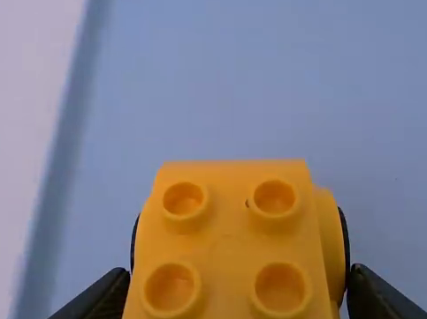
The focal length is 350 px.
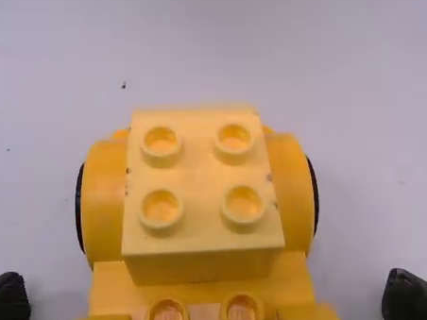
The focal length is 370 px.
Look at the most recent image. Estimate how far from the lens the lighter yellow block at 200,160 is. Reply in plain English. The estimated depth of the lighter yellow block at 200,160 from the camera is 7.8 cm.
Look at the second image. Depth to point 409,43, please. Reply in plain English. Along the camera's viewing axis, point 409,43 is 16.7 cm out.
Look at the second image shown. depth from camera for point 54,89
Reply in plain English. The distance from the camera to point 54,89 is 14.3 cm.
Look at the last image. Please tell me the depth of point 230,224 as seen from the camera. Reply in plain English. The camera is separated from point 230,224 by 7.0 cm.
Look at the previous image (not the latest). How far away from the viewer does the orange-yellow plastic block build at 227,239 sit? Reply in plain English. The distance between the camera and the orange-yellow plastic block build at 227,239 comes out to 7.4 cm.
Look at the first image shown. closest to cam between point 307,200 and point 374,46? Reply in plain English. Point 307,200 and point 374,46 differ in depth, and the closer of them is point 307,200.
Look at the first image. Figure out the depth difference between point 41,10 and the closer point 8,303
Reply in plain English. Point 41,10 is more remote from the camera than point 8,303 by 5.7 cm.
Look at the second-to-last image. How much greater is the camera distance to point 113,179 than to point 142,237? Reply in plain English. Seen from the camera, point 113,179 lies further off than point 142,237 by about 8.3 cm.
